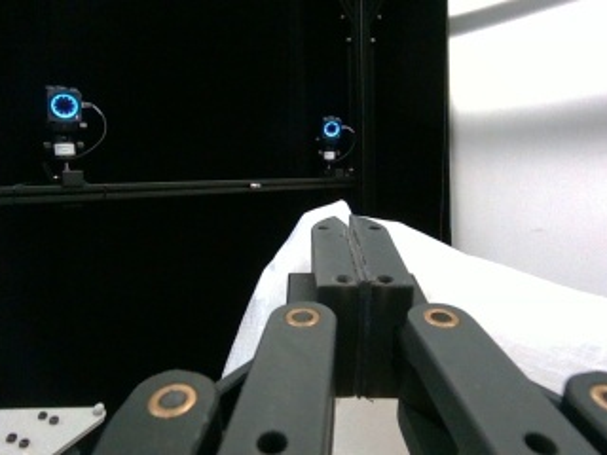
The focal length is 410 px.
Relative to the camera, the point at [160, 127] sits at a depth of 1.15 meters.
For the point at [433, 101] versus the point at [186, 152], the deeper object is the point at [433, 101].
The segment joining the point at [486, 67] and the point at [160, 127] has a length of 1.34 meters.
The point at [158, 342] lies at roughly 1.19 meters from the camera.
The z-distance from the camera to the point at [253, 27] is 1.32 meters.
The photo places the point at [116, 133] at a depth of 1.07 meters.
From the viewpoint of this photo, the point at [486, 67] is 1.70 meters away.
